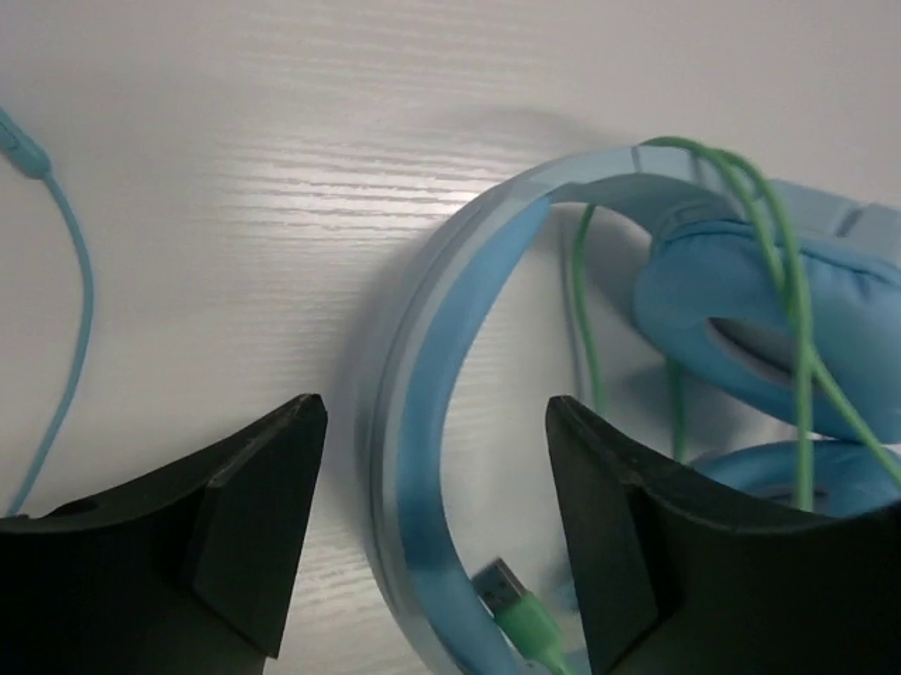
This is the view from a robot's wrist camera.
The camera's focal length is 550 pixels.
Lateral offset, tool tip to the big padded ear cup at (706, 273) (inches)? -> For the fingers to line up with the big padded ear cup at (706, 273), the hand should shift 3 inches right.
Give me the range from the camera to the big padded ear cup at (706, 273). I need it in inches. -> The estimated depth of the big padded ear cup at (706, 273) from the camera is 6 inches.
